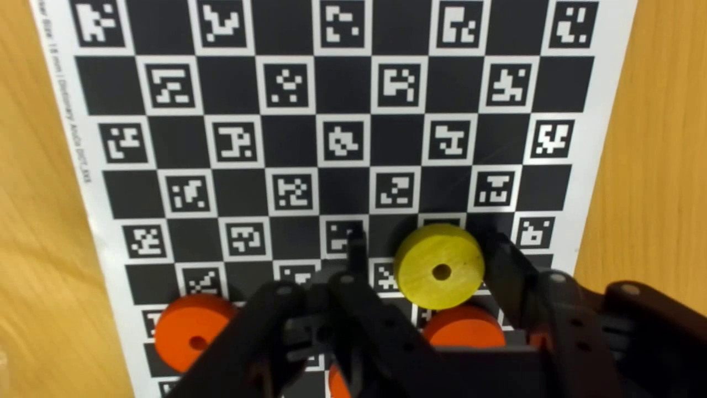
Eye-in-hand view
The spot at pixel (386, 67) is less than 22 cm from camera, true? Reply YES or NO.
Answer:
YES
How much distance separates the camera from the spot at pixel (172, 342)? A rough figure will do.
Answer:
17 cm
How far is the spot at pixel (170, 350) from the spot at pixel (181, 62)? A rough figure will do.
Answer:
12 cm
closer to camera: the spot at pixel (170, 350) or the spot at pixel (624, 262)?
Answer:
the spot at pixel (170, 350)
